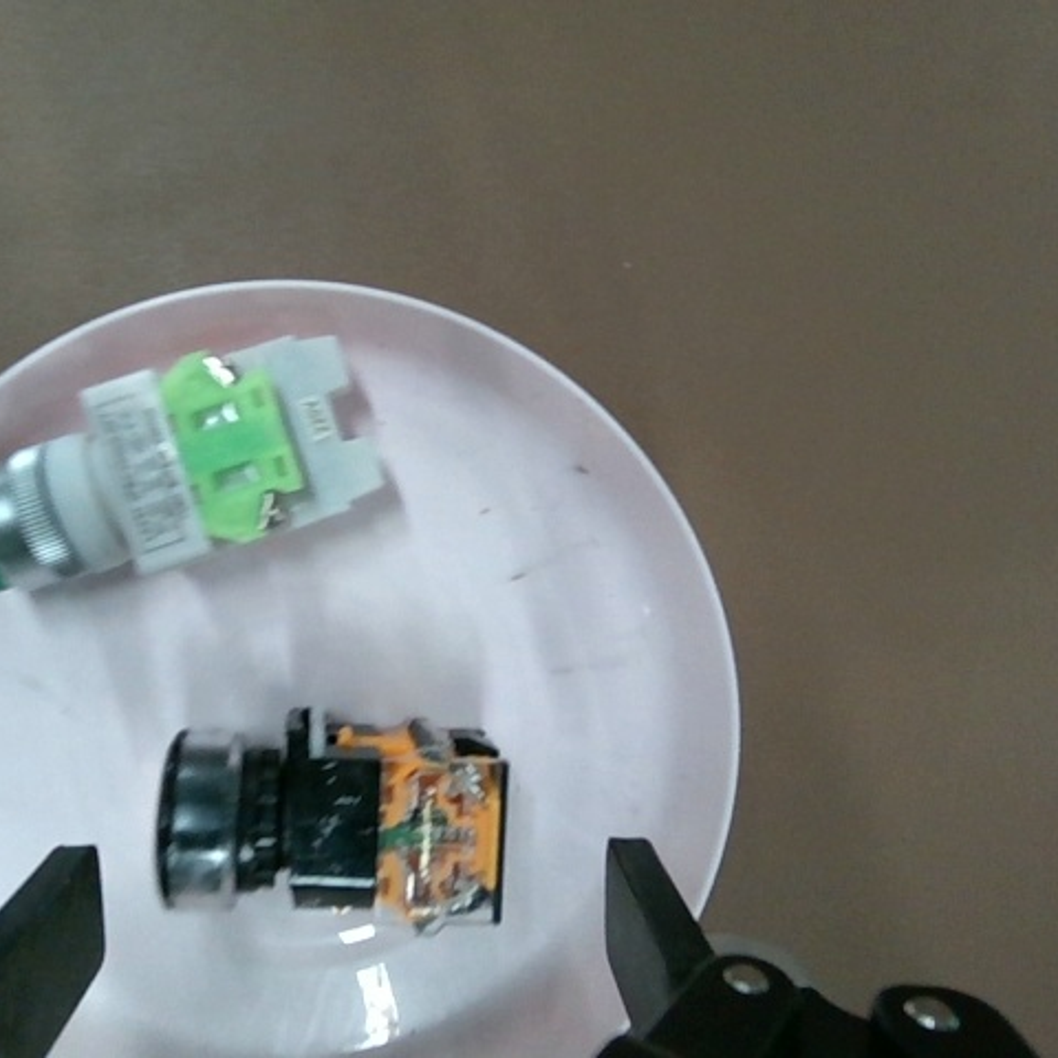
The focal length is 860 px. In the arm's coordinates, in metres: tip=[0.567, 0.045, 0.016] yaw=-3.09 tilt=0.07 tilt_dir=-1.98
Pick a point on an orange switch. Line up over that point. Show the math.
Orange switch: pixel (342, 823)
Where the gripper would land: (358, 861)
Gap right in the picture ≈ -0.003 m
Gap up in the picture ≈ 0.008 m
Picture right, in the arm's axes = (cos(yaw), sin(yaw)) = (cos(-3.09), sin(-3.09)) = (-0.999, -0.052)
Picture up, in the arm's axes = (-sin(yaw), cos(yaw)) = (0.052, -0.999)
Move = gap right * picture right + gap up * picture up = -0.003 * (-0.999, -0.052) + 0.008 * (0.052, -0.999) = (0.003, -0.008) m
Target = tip + move = (0.567, 0.045) + (0.003, -0.008) = (0.570, 0.037) m
Length of the move = sqrt(0.003^2 + (-0.008)^2) = 0.009 m
Lined up already (within 0.02 m)? 0.009 < 0.02, so yes
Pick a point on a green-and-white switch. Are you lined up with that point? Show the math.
Green-and-white switch: pixel (175, 472)
Where the gripper would land: (358, 861)
Gap right in the picture ≈ -0.032 m
Gap up in the picture ≈ 0.076 m
Picture right, in the arm's axes = (cos(yaw), sin(yaw)) = (cos(-3.09), sin(-3.09)) = (-0.999, -0.052)
Picture up, in the arm's axes = (-sin(yaw), cos(yaw)) = (0.052, -0.999)
Move = gap right * picture right + gap up * picture up = -0.032 * (-0.999, -0.052) + 0.076 * (0.052, -0.999) = (0.036, -0.074) m
Target = tip + move = (0.567, 0.045) + (0.036, -0.074) = (0.603, -0.029) m
Length of the move = sqrt(0.036^2 + (-0.074)^2) = 0.082 m
Lined up (within 0.02 m)? 0.082 >= 0.02, so no
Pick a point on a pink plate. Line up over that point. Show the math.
Pink plate: pixel (627, 554)
Where the gripper would land: (358, 861)
Gap right in the picture ≈ 0.059 m
Gap up in the picture ≈ 0.057 m
Picture right, in the arm's axes = (cos(yaw), sin(yaw)) = (cos(-3.09), sin(-3.09)) = (-0.999, -0.052)
Picture up, in the arm's axes = (-sin(yaw), cos(yaw)) = (0.052, -0.999)
Move = gap right * picture right + gap up * picture up = 0.059 * (-0.999, -0.052) + 0.057 * (0.052, -0.999) = (-0.056, -0.060) m
Target = tip + move = (0.567, 0.045) + (-0.056, -0.060) = (0.511, -0.015) m
Length of the move = sqrt((-0.056)^2 + (-0.060)^2) = 0.082 m
Lined up already (within 0.02 m)? 0.082 >= 0.02, so no
